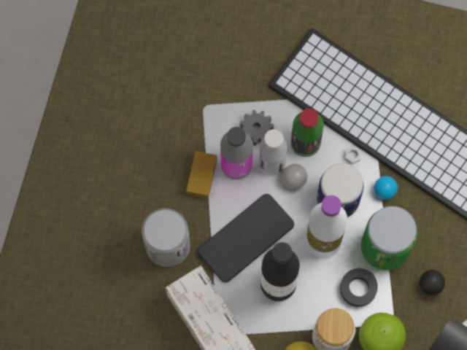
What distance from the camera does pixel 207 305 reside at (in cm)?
236.5

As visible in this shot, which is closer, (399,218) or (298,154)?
(399,218)

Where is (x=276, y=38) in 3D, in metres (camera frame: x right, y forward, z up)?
(0.074, 2.564, 0.238)

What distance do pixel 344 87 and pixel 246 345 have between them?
0.487 m

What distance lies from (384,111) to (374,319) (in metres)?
0.372

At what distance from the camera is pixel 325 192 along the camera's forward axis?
7.805 feet

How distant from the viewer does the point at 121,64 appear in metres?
2.551

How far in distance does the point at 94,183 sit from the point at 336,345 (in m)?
0.503

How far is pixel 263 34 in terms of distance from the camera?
256.6cm

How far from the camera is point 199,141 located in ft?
8.239

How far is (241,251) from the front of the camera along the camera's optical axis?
96.33 inches

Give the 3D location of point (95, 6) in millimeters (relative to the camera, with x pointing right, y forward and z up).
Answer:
(-243, 2582, 296)

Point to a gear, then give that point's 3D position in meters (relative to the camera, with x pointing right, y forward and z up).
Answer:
(257, 122), at (0.040, 2.498, 0.090)

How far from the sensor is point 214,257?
2444 mm

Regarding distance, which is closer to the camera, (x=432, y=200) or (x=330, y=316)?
(x=330, y=316)

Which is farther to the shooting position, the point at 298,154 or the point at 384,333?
the point at 298,154

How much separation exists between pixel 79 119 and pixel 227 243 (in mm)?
336

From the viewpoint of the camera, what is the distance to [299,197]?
2.481 m
